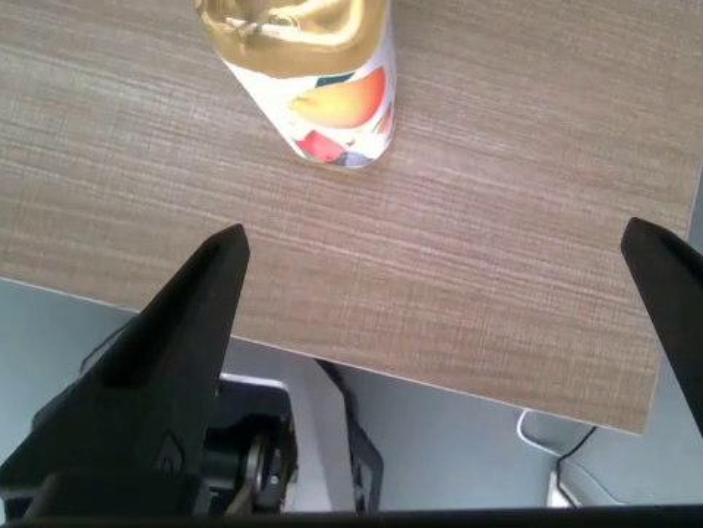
What's the camera's distance to point (x=210, y=68), in centimetres? Digits only. Answer: 30.2
Identify whichever of point (x=393, y=220) and point (x=176, y=398) lies farther from the camera. Answer: point (x=393, y=220)
Is point (x=475, y=264) less than 20 centimeters from the camera? Answer: nope
From this vantage point, how far off is point (x=28, y=220), in centimetres? Digits only. Answer: 30.5
How far does the camera sit from point (x=680, y=443), in centimetres? Digits only. Answer: 99.3
What's the depth to point (x=659, y=446), in centimetres? Digits only. Answer: 99.5
how far is it point (x=393, y=220) to point (x=659, y=446)
Give it in centimetres. Digits only. Answer: 105.7
